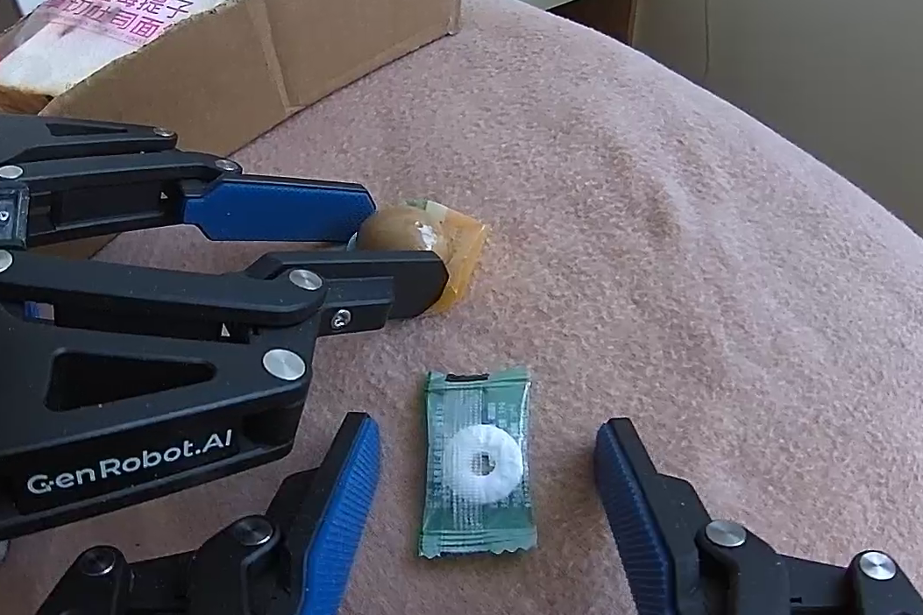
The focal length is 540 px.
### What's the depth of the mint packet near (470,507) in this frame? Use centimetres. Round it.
It's roughly 11 centimetres from the lens.

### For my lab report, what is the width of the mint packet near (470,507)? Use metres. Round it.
Close to 0.02 metres.

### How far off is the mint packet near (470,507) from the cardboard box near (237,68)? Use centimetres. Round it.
About 16 centimetres, straight-line.

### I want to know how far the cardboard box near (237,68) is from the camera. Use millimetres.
164 millimetres.

